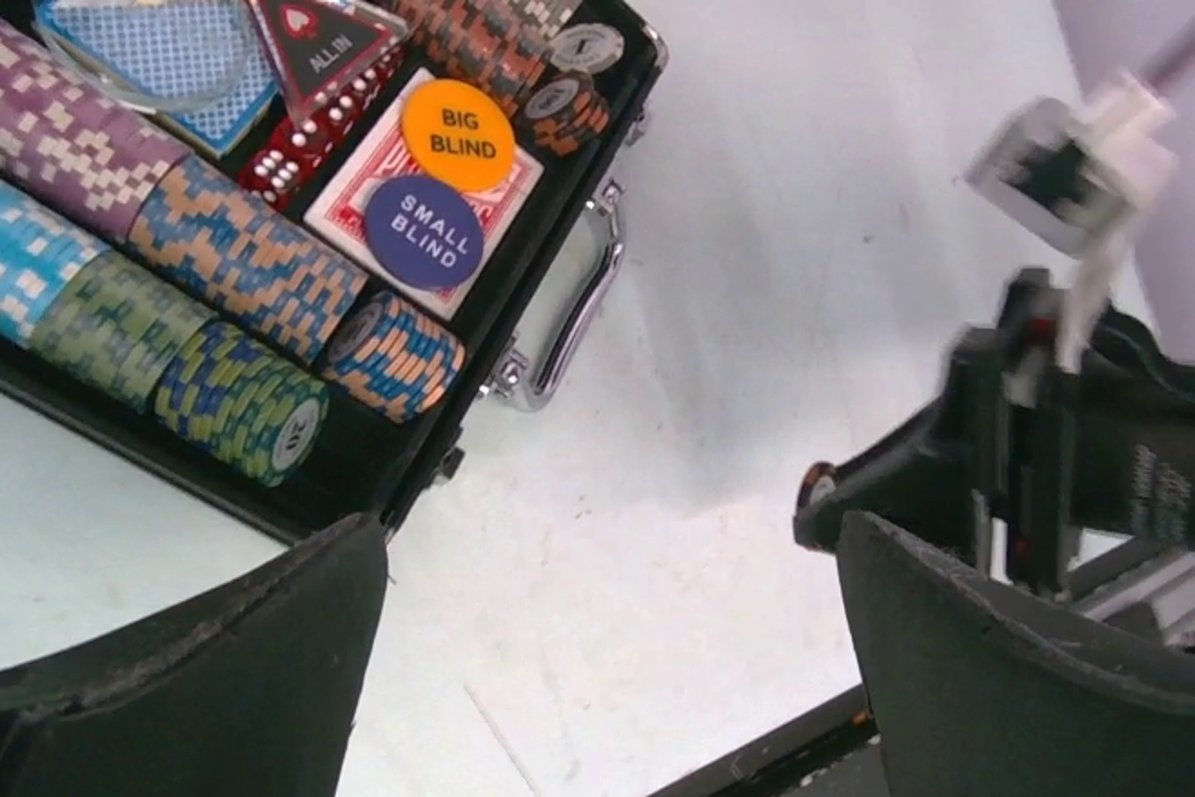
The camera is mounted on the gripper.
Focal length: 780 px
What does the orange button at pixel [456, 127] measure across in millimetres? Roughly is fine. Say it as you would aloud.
forty-nine millimetres

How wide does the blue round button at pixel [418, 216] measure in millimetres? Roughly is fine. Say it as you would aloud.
forty-seven millimetres

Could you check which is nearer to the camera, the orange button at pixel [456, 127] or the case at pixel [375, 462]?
the case

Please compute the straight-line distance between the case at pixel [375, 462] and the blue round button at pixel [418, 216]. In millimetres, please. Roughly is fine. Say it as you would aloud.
ninety-nine millimetres

